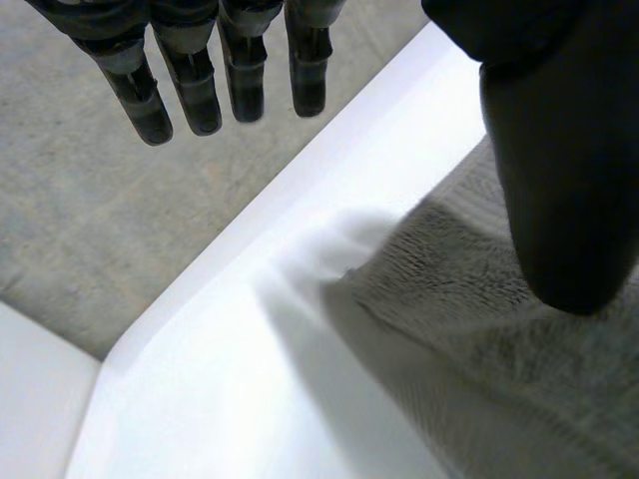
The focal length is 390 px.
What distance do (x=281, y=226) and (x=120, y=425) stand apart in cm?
22.0

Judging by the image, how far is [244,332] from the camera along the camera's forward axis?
28.5 centimetres

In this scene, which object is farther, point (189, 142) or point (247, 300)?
point (189, 142)

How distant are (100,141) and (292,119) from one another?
9.29 inches

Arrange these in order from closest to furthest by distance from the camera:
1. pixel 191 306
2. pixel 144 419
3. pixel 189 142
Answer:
pixel 144 419 < pixel 191 306 < pixel 189 142

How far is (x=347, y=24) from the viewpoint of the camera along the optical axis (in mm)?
523

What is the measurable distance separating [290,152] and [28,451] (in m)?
0.417

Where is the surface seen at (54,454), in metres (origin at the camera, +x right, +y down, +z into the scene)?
(-0.231, 0.184, 0.337)

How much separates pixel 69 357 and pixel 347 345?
415mm

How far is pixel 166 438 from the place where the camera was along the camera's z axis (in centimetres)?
25.7

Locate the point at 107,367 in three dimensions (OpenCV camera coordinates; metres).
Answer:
(-0.251, 0.147, 0.458)

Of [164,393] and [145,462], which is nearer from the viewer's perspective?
[145,462]

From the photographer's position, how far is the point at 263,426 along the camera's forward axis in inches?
7.94

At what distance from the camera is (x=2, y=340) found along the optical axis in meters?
0.402

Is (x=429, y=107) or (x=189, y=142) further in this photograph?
(x=189, y=142)

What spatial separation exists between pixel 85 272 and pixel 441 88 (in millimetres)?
461

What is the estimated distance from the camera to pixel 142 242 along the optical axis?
0.500 metres

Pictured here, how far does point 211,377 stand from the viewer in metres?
0.273

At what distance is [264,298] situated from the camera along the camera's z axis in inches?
11.85

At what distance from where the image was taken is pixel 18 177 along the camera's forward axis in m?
0.439

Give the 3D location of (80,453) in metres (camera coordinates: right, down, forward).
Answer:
(-0.209, 0.183, 0.337)

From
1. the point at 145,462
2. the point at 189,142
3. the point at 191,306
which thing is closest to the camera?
the point at 145,462

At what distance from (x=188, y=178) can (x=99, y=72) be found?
150 millimetres
